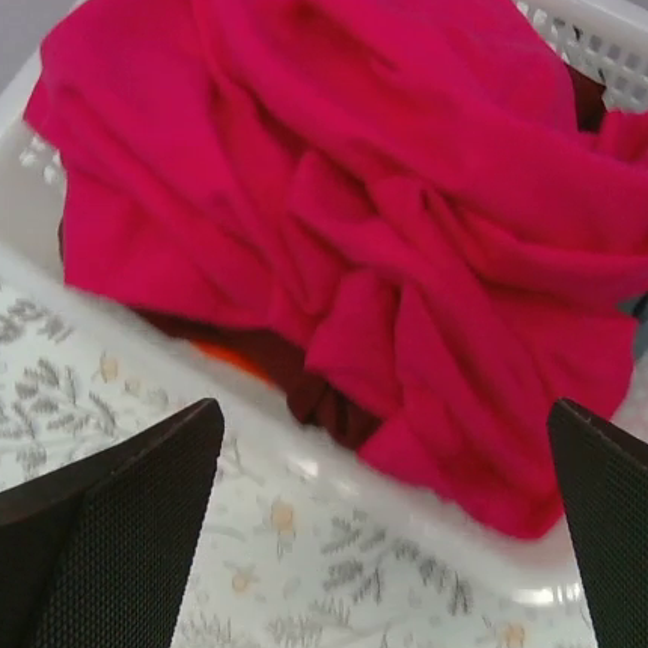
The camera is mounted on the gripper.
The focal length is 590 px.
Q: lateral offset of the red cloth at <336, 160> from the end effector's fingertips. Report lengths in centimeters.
left by 1.9
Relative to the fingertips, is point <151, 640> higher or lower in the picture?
lower
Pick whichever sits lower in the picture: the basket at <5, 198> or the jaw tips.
the jaw tips
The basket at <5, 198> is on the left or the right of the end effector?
left
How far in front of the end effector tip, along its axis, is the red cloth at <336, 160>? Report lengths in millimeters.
115
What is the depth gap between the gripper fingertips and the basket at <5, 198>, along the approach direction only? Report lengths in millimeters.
154
